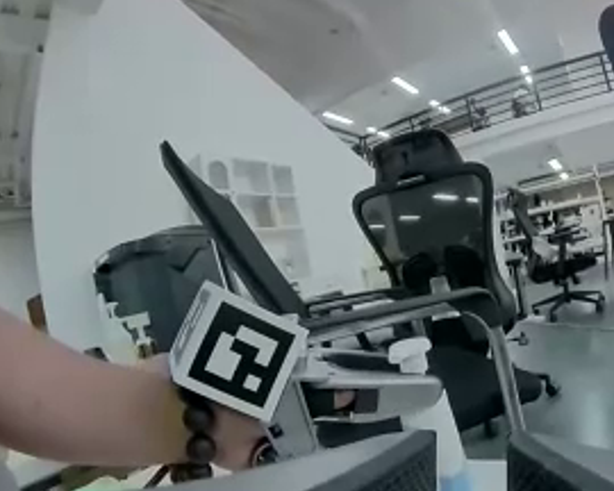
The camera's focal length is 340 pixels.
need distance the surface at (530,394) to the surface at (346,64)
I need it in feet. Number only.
23.7

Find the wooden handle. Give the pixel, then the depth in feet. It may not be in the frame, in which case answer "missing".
missing

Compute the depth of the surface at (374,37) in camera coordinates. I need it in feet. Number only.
20.3

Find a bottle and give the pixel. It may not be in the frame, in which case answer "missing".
(428,421)

